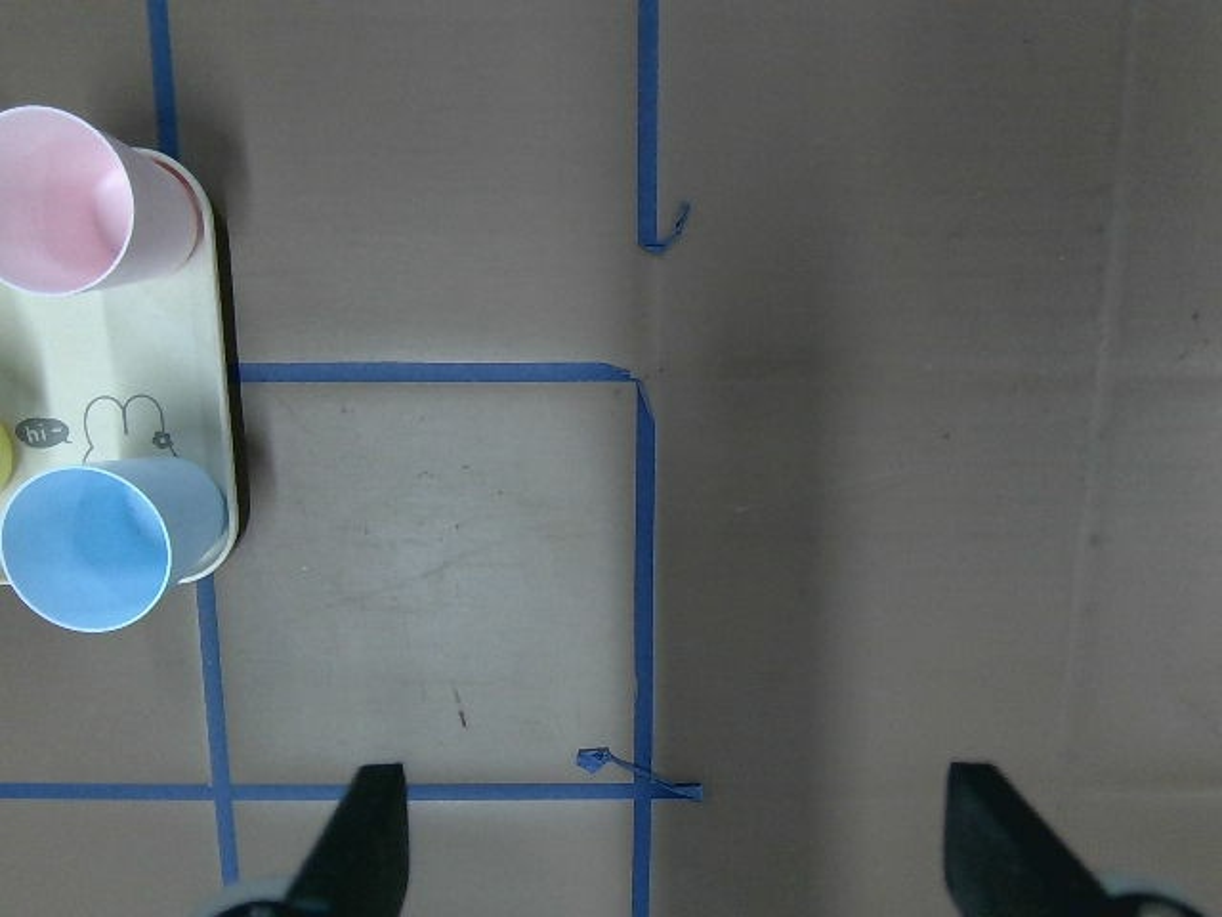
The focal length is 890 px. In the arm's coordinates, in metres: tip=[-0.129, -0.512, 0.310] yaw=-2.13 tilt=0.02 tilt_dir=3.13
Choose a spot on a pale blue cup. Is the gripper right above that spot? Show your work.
Pale blue cup: pixel (100, 535)
Spot straight below the gripper: (636, 491)
Offset right in the image ~ -0.274 m
Offset up in the image ~ -0.012 m
Image right, in the arm's axes = (cos(yaw), sin(yaw)) = (cos(-2.13), sin(-2.13)) = (-0.531, -0.848)
Image up, in the arm's axes = (-sin(yaw), cos(yaw)) = (0.848, -0.531)
Move = offset right * image right + offset up * image up = -0.274 * (-0.531, -0.848) + (-0.012) * (0.848, -0.531) = (0.135, 0.239) m
New position = tip + move = (-0.129, -0.512) + (0.135, 0.239) = (0.006, -0.273) m
Distance to move = sqrt(0.135**2 + 0.239**2) = 0.274 m
Lined up (within 0.02 m)? 0.274 >= 0.02, so no
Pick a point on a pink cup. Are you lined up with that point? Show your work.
Pink cup: pixel (96, 214)
Spot straight below the gripper: (636, 491)
Offset right in the image ~ -0.272 m
Offset up in the image ~ 0.150 m
Image right, in the arm's axes = (cos(yaw), sin(yaw)) = (cos(-2.13), sin(-2.13)) = (-0.531, -0.848)
Image up, in the arm's axes = (-sin(yaw), cos(yaw)) = (0.848, -0.531)
Move = offset right * image right + offset up * image up = -0.272 * (-0.531, -0.848) + 0.150 * (0.848, -0.531) = (0.272, 0.151) m
New position = tip + move = (-0.129, -0.512) + (0.272, 0.151) = (0.143, -0.361) m
Distance to move = sqrt(0.272**2 + 0.151**2) = 0.311 m
Lined up (within 0.02 m)? 0.311 >= 0.02, so no
